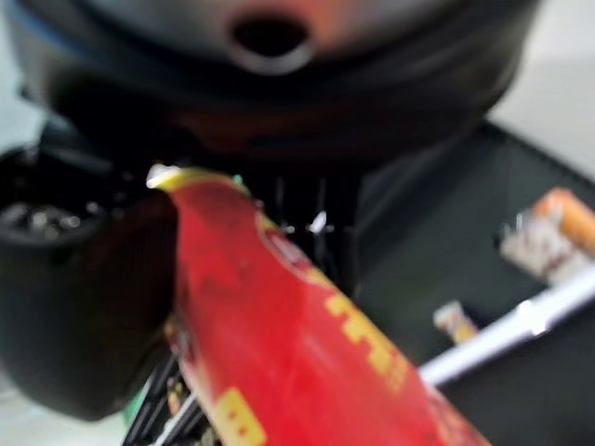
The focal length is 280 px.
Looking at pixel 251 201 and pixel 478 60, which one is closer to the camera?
pixel 478 60

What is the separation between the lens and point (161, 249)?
0.065 meters

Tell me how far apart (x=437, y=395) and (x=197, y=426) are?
0.220m

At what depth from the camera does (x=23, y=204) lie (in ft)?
0.173

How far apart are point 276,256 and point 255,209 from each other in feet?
0.053

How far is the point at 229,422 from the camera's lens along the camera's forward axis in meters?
0.066

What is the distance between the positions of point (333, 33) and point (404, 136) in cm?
2.6

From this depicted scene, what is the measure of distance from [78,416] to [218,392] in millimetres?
35

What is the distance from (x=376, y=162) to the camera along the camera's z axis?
6.9 centimetres

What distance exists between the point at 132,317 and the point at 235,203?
38 millimetres

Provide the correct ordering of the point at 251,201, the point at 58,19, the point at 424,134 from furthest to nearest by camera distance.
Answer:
the point at 251,201
the point at 424,134
the point at 58,19

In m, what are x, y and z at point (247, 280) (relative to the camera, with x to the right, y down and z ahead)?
(-0.013, 0.012, 0.073)

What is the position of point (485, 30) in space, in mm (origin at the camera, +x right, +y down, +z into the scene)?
(32, -34, 47)

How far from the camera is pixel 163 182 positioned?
81 millimetres

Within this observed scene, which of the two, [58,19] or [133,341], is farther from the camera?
[133,341]

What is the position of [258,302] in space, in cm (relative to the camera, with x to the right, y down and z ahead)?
(-1.0, 1.8, 7.1)

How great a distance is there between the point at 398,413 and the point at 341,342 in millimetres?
20

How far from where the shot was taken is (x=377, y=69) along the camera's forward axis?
5.1 cm

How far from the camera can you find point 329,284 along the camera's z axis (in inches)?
3.04

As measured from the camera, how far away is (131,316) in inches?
2.56

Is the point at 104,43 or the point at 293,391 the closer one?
the point at 104,43

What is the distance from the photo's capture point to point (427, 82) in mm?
53

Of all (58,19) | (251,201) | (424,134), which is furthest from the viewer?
(251,201)
